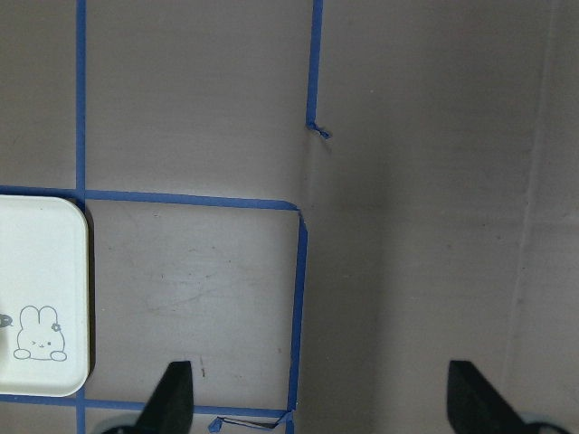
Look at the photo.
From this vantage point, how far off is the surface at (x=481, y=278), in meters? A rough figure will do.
0.46 meters
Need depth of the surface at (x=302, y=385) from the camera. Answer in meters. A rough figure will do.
0.47 meters
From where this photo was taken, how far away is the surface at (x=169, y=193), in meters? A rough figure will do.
0.45 meters
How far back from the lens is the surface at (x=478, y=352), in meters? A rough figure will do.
0.47 meters
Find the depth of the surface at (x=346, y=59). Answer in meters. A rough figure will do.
0.43 meters
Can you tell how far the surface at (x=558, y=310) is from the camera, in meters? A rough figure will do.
0.47 meters
